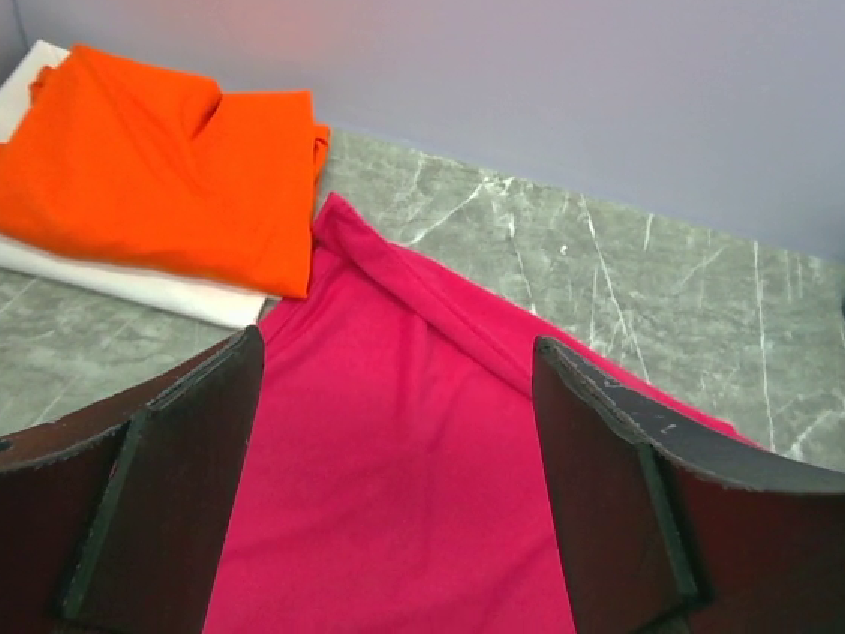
(1) Checking: how far is the orange t-shirt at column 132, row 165 from my camera right now? I need it in cm.
Solution: It's roughly 45.1 centimetres from the lens.
(2) From the jaws, how far left or right is the orange t-shirt? I need it in cm.
Solution: About 21.9 centimetres to the left, I think.
(3) Euclidean distance, fingertips → the pinkish cloth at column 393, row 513? I need it in cm.
Solution: 30.3 centimetres, roughly.
